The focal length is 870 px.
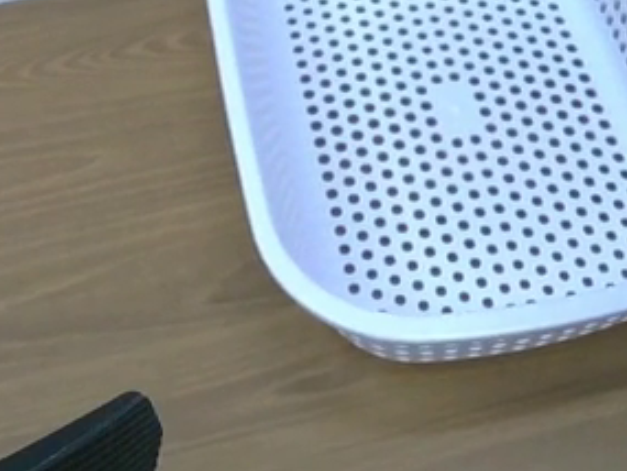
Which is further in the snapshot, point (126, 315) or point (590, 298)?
point (126, 315)

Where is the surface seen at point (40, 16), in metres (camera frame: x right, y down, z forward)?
(-0.167, -0.135, 0.577)

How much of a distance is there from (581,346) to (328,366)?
126 mm

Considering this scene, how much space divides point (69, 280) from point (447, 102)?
226 mm

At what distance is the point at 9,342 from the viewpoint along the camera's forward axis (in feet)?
1.48

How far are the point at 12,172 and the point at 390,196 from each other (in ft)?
0.70

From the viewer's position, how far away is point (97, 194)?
0.50 metres

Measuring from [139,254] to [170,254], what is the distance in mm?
16

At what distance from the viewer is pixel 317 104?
50.3cm

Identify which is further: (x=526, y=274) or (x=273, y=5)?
(x=273, y=5)

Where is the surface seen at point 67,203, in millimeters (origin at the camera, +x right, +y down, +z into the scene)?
(-132, -16, 496)

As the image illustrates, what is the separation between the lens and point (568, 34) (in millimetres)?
519

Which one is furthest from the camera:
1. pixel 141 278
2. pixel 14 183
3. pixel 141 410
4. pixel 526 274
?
pixel 14 183

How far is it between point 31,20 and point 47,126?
0.288ft

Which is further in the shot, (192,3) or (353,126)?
(192,3)

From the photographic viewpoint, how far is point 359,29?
533 millimetres

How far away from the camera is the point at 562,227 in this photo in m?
0.45

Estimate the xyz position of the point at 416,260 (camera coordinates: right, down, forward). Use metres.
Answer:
(0.053, 0.013, 0.442)

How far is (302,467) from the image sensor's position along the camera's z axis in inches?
15.80

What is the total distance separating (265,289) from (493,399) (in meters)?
0.13

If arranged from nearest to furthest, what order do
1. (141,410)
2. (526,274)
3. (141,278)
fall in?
(141,410) → (526,274) → (141,278)

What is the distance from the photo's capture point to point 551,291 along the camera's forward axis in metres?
0.43

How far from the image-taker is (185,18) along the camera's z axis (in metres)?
0.56
